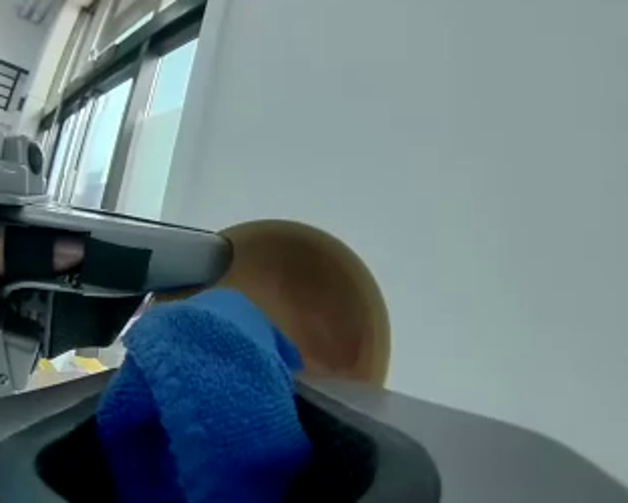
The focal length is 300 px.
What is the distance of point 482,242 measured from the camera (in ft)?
1.547

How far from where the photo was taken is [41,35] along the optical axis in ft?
8.561

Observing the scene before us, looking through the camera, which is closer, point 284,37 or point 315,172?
point 315,172

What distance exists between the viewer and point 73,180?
1780mm

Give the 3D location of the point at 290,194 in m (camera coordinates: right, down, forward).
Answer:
(-0.045, -0.119, 0.630)

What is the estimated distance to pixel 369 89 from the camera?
582 millimetres

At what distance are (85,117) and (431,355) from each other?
2.825 meters

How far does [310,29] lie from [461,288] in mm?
665

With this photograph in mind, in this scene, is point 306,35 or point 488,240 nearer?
point 488,240

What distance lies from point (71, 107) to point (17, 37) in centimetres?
244.4

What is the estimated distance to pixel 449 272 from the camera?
487 mm

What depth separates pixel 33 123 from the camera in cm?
233.7

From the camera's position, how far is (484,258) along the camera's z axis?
46.8cm

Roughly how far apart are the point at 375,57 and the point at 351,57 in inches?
2.22

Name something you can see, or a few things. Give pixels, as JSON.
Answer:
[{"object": "bunched blue cloth", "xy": [196, 421]}]

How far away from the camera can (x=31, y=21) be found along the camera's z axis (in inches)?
94.18

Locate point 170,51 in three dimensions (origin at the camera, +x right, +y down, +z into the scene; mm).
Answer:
(-828, -1270, 1502)

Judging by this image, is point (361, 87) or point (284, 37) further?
point (284, 37)
